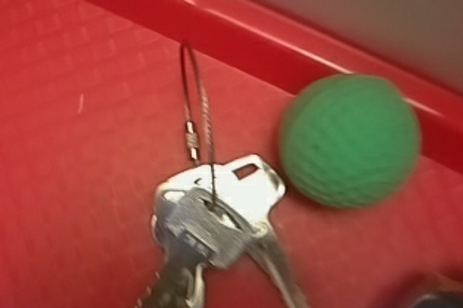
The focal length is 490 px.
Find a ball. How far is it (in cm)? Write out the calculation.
Pixel: (350, 131)
Endpoints: (279, 141), (419, 141)
Size in the image = 419 - 279 = 140 px
Physical size: about 4.1 cm
Depth = focal length * physical size / size in the image = 490 * 4.1 / 140 = 14.3 cm
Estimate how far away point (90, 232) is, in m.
0.167
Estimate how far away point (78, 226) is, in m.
0.168
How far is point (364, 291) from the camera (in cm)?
16.2
